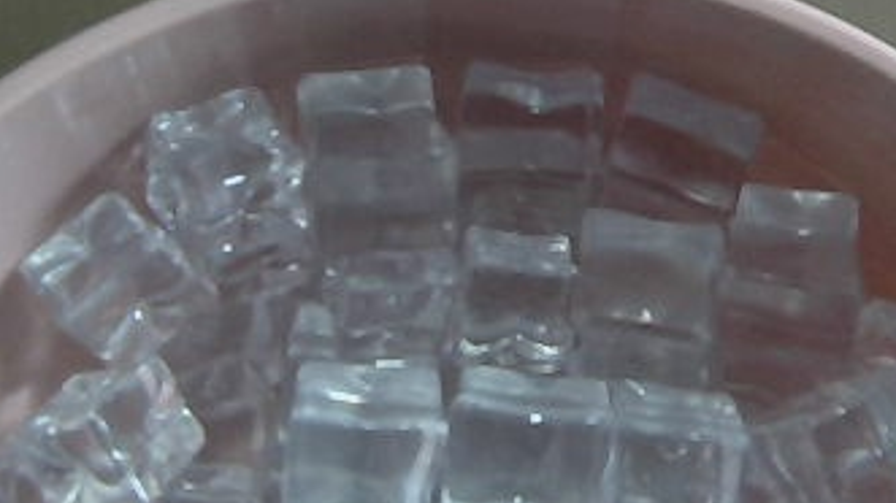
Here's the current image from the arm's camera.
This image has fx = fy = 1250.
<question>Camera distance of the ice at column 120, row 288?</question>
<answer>0.192 metres</answer>
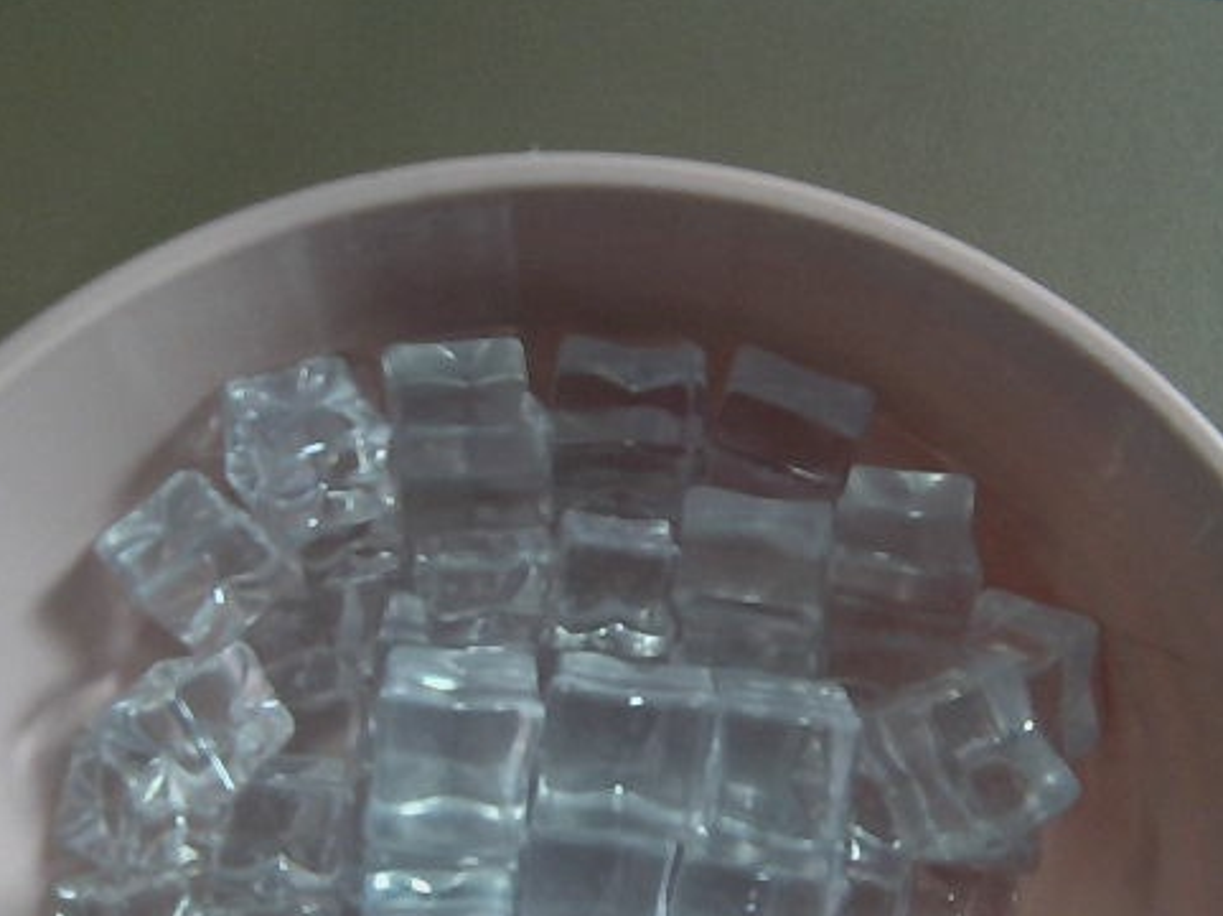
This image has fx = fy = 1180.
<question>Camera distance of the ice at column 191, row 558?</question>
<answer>0.171 metres</answer>
